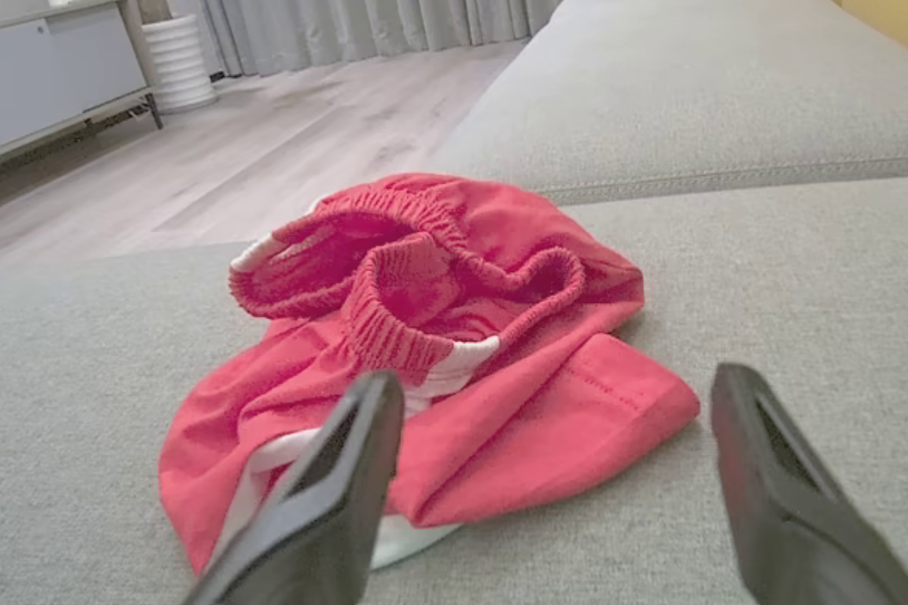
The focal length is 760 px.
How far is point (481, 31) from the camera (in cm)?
372.2
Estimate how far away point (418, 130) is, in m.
2.343
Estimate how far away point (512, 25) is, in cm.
369.8
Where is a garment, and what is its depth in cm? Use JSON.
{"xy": [438, 282], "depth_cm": 27.8}
